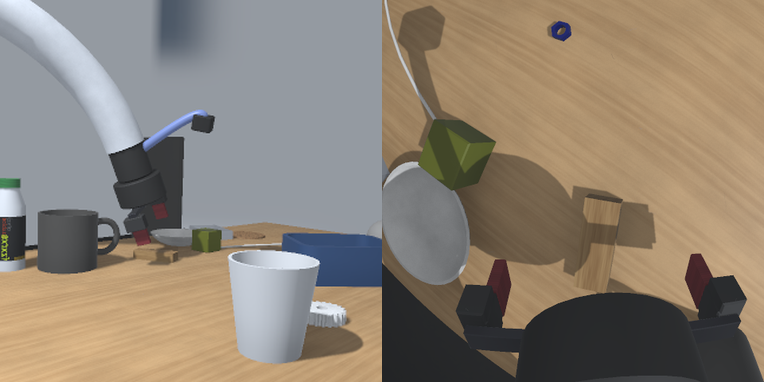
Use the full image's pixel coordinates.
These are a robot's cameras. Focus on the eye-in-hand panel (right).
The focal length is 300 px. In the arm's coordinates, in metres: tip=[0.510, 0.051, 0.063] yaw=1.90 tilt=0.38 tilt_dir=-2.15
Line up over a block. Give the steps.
Block: at (597, 242)
Where the gripper would land: (608, 250)
Gap right in the picture ~ -0.008 m
Gap up in the picture ~ 0.006 m
Picture right, in the arm's axes = (cos(yaw), sin(yaw)) = (cos(1.90), sin(1.90)) = (-0.323, 0.946)
Picture up, in the arm's axes = (-sin(yaw), cos(yaw)) = (-0.946, -0.323)
Move = gap right * picture right + gap up * picture up = -0.008 * (-0.323, 0.946) + 0.006 * (-0.946, -0.323) = (-0.003, -0.010) m
Goal = tip + move = (0.510, 0.051) + (-0.003, -0.010) = (0.507, 0.041) m
Distance to move = sqrt((-0.003)**2 + (-0.010)**2) = 0.010 m
Lined up before the move (within 0.02 m)? 0.010 < 0.02, so yes
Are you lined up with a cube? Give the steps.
Cube: at (455, 153)
Where the gripper would land: (608, 250)
Gap right in the picture ~ -0.101 m
Gap up in the picture ~ 0.069 m
Picture right, in the arm's axes = (cos(yaw), sin(yaw)) = (cos(1.90), sin(1.90)) = (-0.323, 0.946)
Picture up, in the arm's axes = (-sin(yaw), cos(yaw)) = (-0.946, -0.323)
Move = gap right * picture right + gap up * picture up = -0.101 * (-0.323, 0.946) + 0.069 * (-0.946, -0.323) = (-0.033, -0.118) m
Goal = tip + move = (0.510, 0.051) + (-0.033, -0.118) = (0.477, -0.067) m
Distance to move = sqrt((-0.033)**2 + (-0.118)**2) = 0.123 m
Lined up (within 0.02 m)? 0.123 >= 0.02, so no
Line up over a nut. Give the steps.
Nut: at (559, 26)
Where the gripper would land: (608, 250)
Gap right in the picture ~ -0.036 m
Gap up in the picture ~ 0.160 m
Picture right, in the arm's axes = (cos(yaw), sin(yaw)) = (cos(1.90), sin(1.90)) = (-0.323, 0.946)
Picture up, in the arm's axes = (-sin(yaw), cos(yaw)) = (-0.946, -0.323)
Move = gap right * picture right + gap up * picture up = -0.036 * (-0.323, 0.946) + 0.160 * (-0.946, -0.323) = (-0.140, -0.086) m
Goal = tip + move = (0.510, 0.051) + (-0.140, -0.086) = (0.370, -0.035) m
Distance to move = sqrt((-0.140)**2 + (-0.086)**2) = 0.164 m
Lined up before the move (within 0.02 m)? 0.164 >= 0.02, so no
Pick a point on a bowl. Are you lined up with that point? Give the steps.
Bowl: at (424, 224)
Where the gripper would land: (608, 250)
Gap right in the picture ~ -0.173 m
Gap up in the picture ~ 0.004 m
Picture right, in the arm's axes = (cos(yaw), sin(yaw)) = (cos(1.90), sin(1.90)) = (-0.323, 0.946)
Picture up, in the arm's axes = (-sin(yaw), cos(yaw)) = (-0.946, -0.323)
Move = gap right * picture right + gap up * picture up = -0.173 * (-0.323, 0.946) + 0.004 * (-0.946, -0.323) = (0.052, -0.165) m
Goal = tip + move = (0.510, 0.051) + (0.052, -0.165) = (0.562, -0.114) m
Distance to move = sqrt(0.052**2 + (-0.165)**2) = 0.173 m
Lined up (within 0.02 m)? 0.173 >= 0.02, so no
